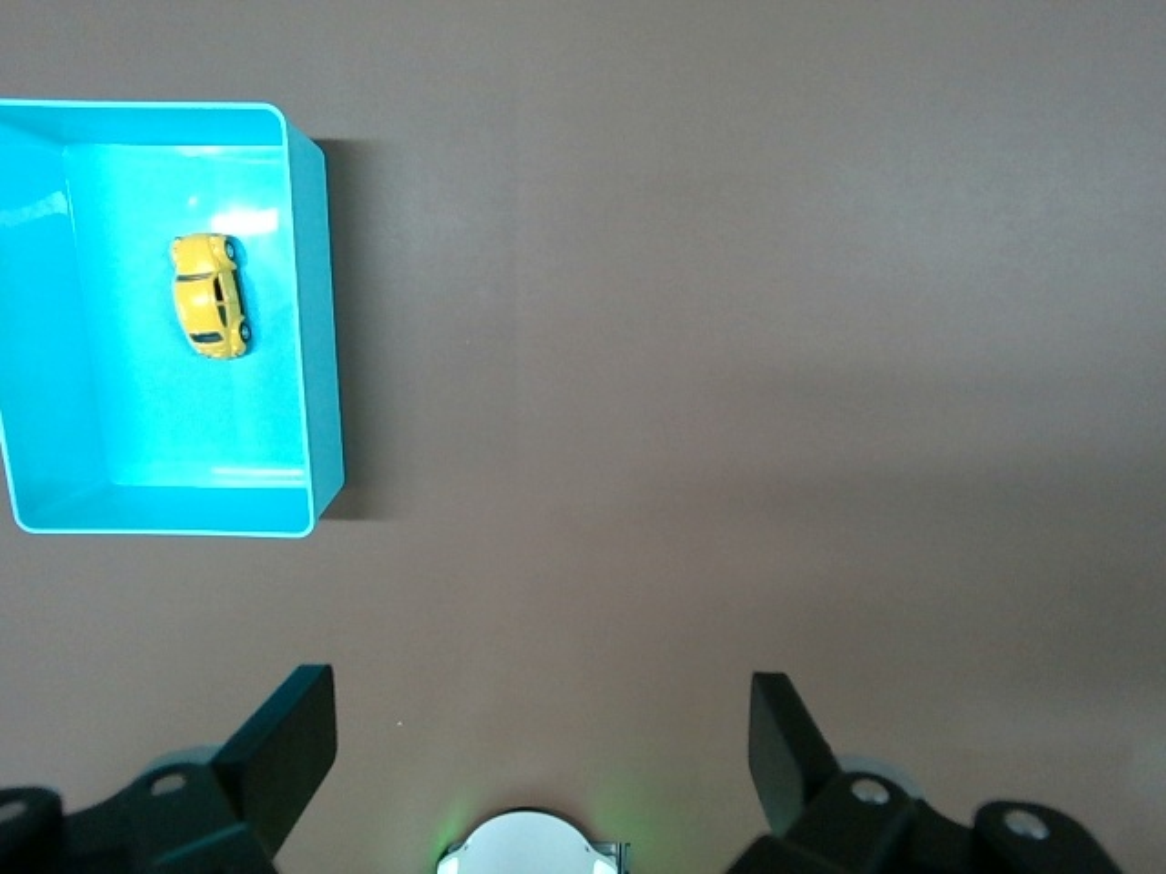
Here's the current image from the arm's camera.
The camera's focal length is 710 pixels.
[INFO] the car estimated length: 4.0 inches
[INFO] the bin z-depth: 23.4 inches
[INFO] camera depth of the car: 22.8 inches
